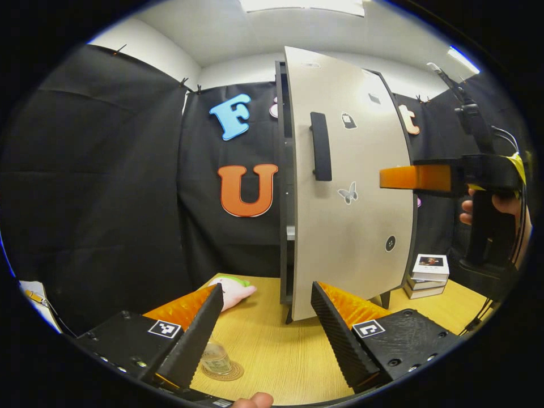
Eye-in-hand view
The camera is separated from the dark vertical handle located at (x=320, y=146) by 0.287 m.
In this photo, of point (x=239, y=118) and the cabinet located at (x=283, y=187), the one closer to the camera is the cabinet located at (x=283, y=187).
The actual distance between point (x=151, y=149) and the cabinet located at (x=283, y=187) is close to 0.739 m.
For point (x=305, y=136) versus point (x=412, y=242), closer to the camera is point (x=305, y=136).
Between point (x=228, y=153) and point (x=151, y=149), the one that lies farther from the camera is point (x=228, y=153).
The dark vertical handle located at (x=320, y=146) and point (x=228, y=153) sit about 0.746 m from each other.
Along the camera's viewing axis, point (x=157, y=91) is 0.662 m out.
